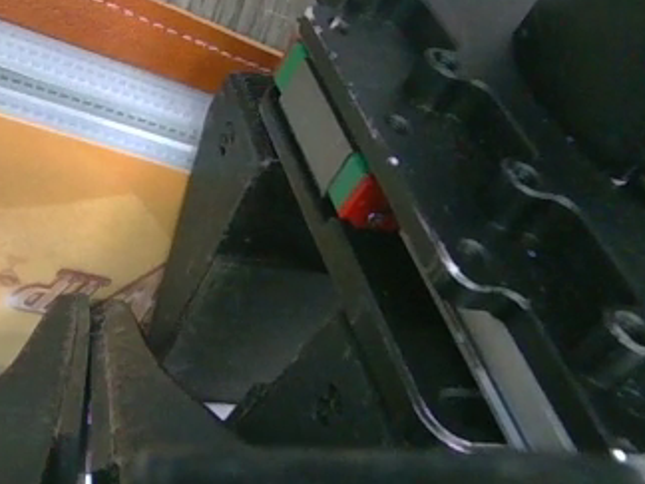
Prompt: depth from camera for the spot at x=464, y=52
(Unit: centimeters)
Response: approximately 11.7 cm

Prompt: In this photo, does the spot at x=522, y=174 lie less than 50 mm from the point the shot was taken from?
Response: no

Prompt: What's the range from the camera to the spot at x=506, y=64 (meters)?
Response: approximately 0.120 m

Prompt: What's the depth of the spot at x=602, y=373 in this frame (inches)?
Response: approximately 3.5 in

